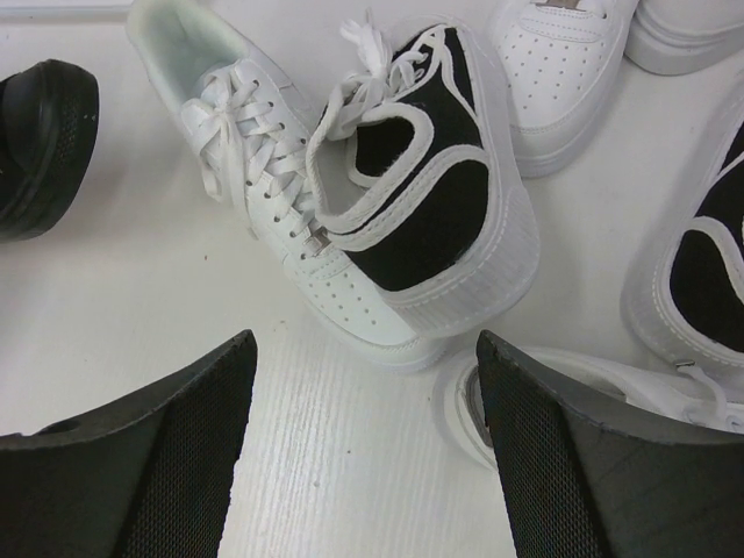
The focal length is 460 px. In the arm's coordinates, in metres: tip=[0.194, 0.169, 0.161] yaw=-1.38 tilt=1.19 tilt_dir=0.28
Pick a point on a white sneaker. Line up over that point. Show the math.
White sneaker: pixel (244, 119)
Spot straight below the gripper: (414, 383)
Offset right in the picture: about -0.078 m
Offset up in the picture: about 0.136 m
Picture right, in the arm's axes = (cos(yaw), sin(yaw)) = (cos(-1.38), sin(-1.38)) = (0.190, -0.982)
Picture up, in the arm's axes = (-sin(yaw), cos(yaw)) = (0.982, 0.190)
Move = offset right * picture right + offset up * picture up = -0.078 * (0.190, -0.982) + 0.136 * (0.982, 0.190) = (0.119, 0.102) m
Goal = tip + move = (0.194, 0.169) + (0.119, 0.102) = (0.313, 0.271) m
Distance to move = sqrt(0.119^2 + 0.102^2) = 0.157 m
Lined up to begin with (within 0.02 m)? 0.157 >= 0.02, so no
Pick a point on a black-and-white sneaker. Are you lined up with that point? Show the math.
Black-and-white sneaker: pixel (422, 197)
Spot straight below the gripper: (414, 383)
Offset right in the picture: about 0.020 m
Offset up in the picture: about 0.056 m
Picture right, in the arm's axes = (cos(yaw), sin(yaw)) = (cos(-1.38), sin(-1.38)) = (0.190, -0.982)
Picture up, in the arm's axes = (-sin(yaw), cos(yaw)) = (0.982, 0.190)
Move = offset right * picture right + offset up * picture up = 0.020 * (0.190, -0.982) + 0.056 * (0.982, 0.190) = (0.059, -0.009) m
Goal = tip + move = (0.194, 0.169) + (0.059, -0.009) = (0.253, 0.160) m
Distance to move = sqrt(0.059^2 + (-0.009)^2) = 0.060 m
Lined up (within 0.02 m)? 0.060 >= 0.02, so no
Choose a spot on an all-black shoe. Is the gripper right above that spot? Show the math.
All-black shoe: pixel (48, 101)
Spot straight below the gripper: (414, 383)
Offset right in the picture: about -0.188 m
Offset up in the picture: about 0.148 m
Picture right, in the arm's axes = (cos(yaw), sin(yaw)) = (cos(-1.38), sin(-1.38)) = (0.190, -0.982)
Picture up, in the arm's axes = (-sin(yaw), cos(yaw)) = (0.982, 0.190)
Move = offset right * picture right + offset up * picture up = -0.188 * (0.190, -0.982) + 0.148 * (0.982, 0.190) = (0.110, 0.213) m
Goal = tip + move = (0.194, 0.169) + (0.110, 0.213) = (0.304, 0.382) m
Distance to move = sqrt(0.110^2 + 0.213^2) = 0.240 m
Lined up (within 0.02 m)? 0.240 >= 0.02, so no
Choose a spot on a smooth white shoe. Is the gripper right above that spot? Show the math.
Smooth white shoe: pixel (678, 37)
Spot straight below the gripper: (414, 383)
Offset right in the picture: about 0.183 m
Offset up in the picture: about 0.212 m
Picture right, in the arm's axes = (cos(yaw), sin(yaw)) = (cos(-1.38), sin(-1.38)) = (0.190, -0.982)
Picture up, in the arm's axes = (-sin(yaw), cos(yaw)) = (0.982, 0.190)
Move = offset right * picture right + offset up * picture up = 0.183 * (0.190, -0.982) + 0.212 * (0.982, 0.190) = (0.243, -0.139) m
Goal = tip + move = (0.194, 0.169) + (0.243, -0.139) = (0.437, 0.030) m
Distance to move = sqrt(0.243^2 + (-0.139)^2) = 0.280 m
Lined up (within 0.02 m)? 0.280 >= 0.02, so no
